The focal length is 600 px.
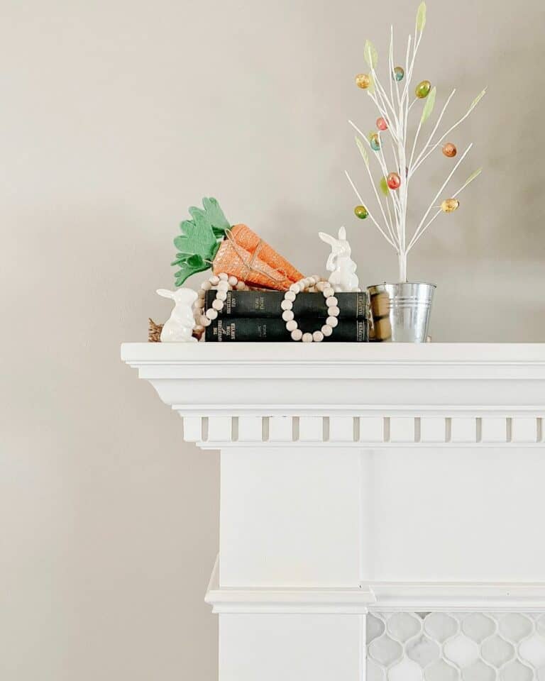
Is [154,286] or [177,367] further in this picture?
[154,286]

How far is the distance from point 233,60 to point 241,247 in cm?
50

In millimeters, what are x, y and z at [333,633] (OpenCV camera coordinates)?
(72, 350, 722)

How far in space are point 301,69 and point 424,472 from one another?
0.76m

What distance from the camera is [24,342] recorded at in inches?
43.8

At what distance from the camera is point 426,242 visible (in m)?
1.08

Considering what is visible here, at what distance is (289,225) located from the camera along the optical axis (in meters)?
1.09

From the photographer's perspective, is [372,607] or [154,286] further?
[154,286]

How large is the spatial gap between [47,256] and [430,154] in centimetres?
72

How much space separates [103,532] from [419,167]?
0.87 meters

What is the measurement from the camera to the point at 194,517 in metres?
1.09

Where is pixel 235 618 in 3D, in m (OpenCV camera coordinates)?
(-0.04, 0.33, 0.72)

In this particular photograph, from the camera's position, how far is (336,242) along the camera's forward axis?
2.62ft

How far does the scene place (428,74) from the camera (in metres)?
1.09

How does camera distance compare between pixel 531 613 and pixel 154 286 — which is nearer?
pixel 531 613

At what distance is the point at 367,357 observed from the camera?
673 millimetres

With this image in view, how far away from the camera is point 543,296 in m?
1.07

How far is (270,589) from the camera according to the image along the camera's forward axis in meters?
0.73

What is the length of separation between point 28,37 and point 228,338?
2.63ft

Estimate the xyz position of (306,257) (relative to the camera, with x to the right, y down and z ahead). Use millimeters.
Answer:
(61, -149, 1087)

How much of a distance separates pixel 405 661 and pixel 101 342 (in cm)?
71
